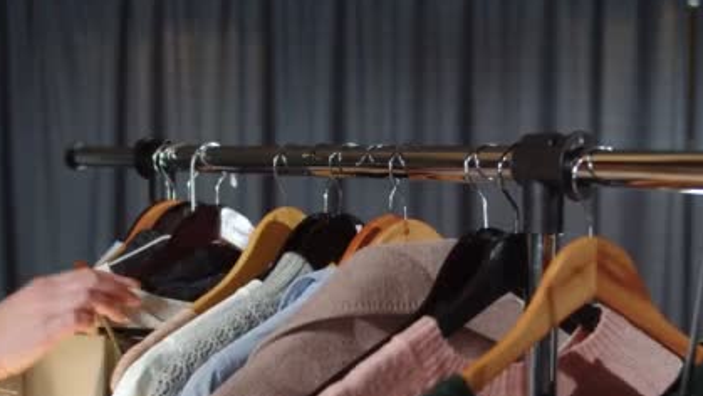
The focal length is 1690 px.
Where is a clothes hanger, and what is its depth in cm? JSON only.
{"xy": [430, 304], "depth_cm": 190.3}
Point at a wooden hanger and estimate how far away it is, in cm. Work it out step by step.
Position in the image: (572, 294)
Edges: (463, 373), (643, 282)
Span in the image = √((643 − 463)² + (373 − 282)²) = 202 px
Real span ≈ 21.5 cm
Depth = focal length × real span / span in the image = 1690 × 21.5 / 202 = 179.9 cm
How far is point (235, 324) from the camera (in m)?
2.191
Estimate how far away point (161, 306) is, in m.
2.516
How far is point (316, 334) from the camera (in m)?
1.945
